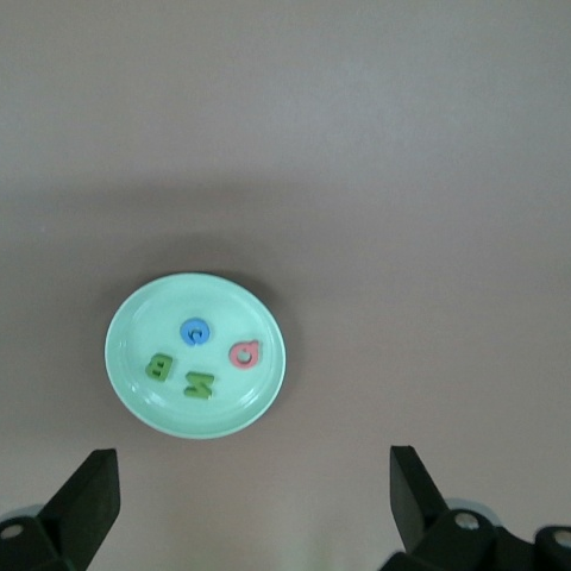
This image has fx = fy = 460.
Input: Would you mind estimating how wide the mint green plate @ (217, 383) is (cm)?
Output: 19.7 centimetres
